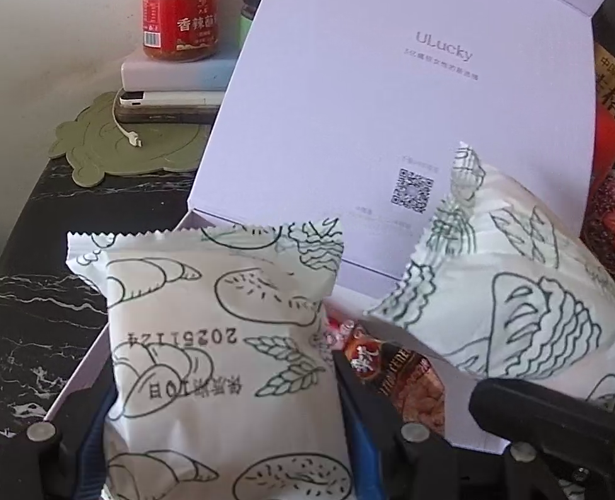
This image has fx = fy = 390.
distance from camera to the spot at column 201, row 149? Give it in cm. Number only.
32.8
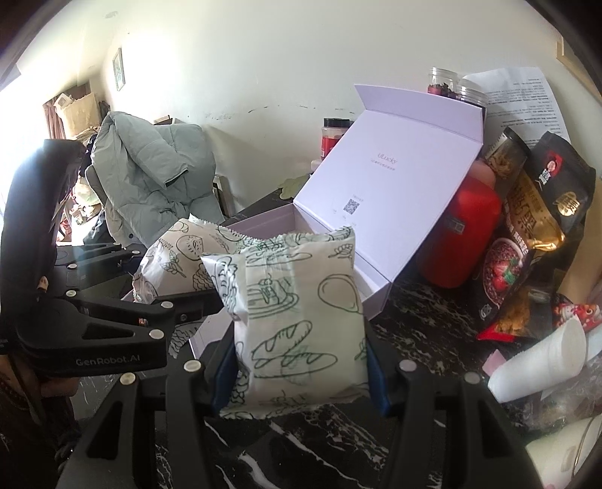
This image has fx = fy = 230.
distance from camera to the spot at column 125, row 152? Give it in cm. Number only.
58.6
